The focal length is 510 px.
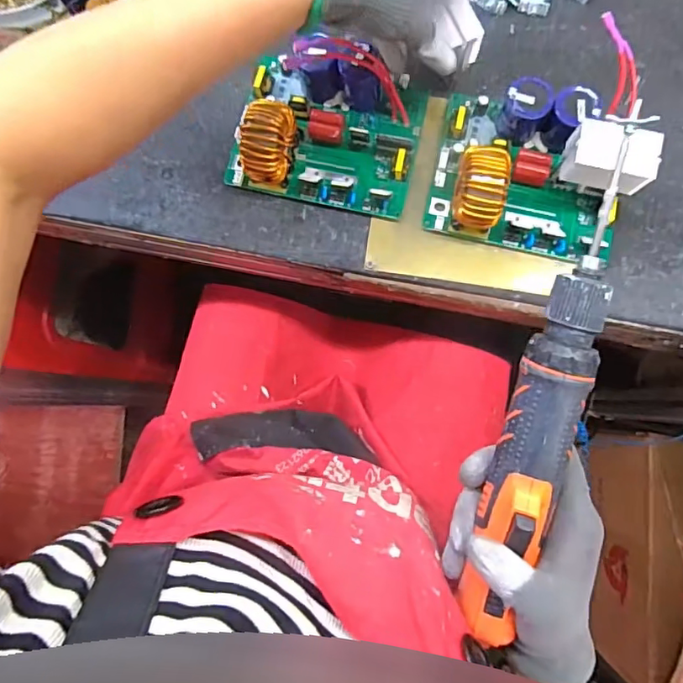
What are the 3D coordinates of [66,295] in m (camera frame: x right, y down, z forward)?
(-0.414, -0.073, 0.799)

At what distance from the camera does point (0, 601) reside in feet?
0.621

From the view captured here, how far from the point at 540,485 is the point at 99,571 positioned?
22.2 cm

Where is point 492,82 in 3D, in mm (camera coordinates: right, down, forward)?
(133, -226, 427)

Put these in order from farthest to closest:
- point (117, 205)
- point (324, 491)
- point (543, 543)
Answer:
point (117, 205) > point (324, 491) > point (543, 543)

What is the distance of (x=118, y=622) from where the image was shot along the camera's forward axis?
0.211 metres

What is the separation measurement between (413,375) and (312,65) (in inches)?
11.88

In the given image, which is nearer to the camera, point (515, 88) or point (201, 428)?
point (515, 88)

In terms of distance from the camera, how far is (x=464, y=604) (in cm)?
31.5

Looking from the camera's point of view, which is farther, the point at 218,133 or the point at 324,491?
the point at 218,133

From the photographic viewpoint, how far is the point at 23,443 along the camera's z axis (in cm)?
83.2

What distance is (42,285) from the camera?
750mm

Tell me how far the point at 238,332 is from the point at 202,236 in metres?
0.152

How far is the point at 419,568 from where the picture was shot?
30.3 centimetres

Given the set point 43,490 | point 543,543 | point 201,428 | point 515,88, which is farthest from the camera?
point 43,490

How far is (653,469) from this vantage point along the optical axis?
68.9cm

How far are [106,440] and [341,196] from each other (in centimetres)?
60.4

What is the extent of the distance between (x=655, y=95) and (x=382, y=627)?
0.452 metres

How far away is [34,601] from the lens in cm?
19.9

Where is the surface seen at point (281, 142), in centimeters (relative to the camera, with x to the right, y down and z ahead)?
(-4.4, -14.9, 37.5)

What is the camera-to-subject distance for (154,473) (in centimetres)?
52.7

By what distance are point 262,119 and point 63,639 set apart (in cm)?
32.7

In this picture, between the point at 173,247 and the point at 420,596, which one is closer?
the point at 420,596
